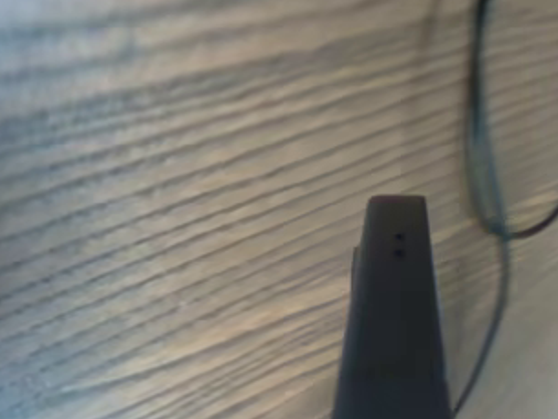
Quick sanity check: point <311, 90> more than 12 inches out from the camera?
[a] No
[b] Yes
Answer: a
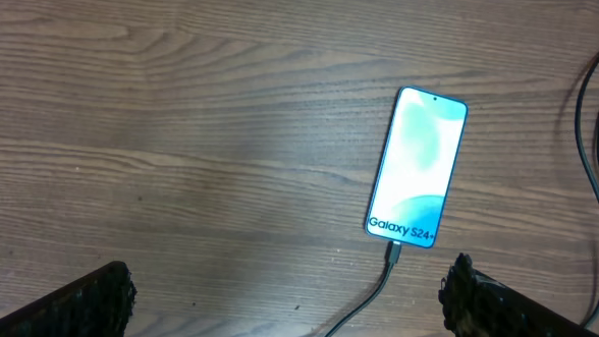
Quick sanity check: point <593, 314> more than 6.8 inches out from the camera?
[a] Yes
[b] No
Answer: a
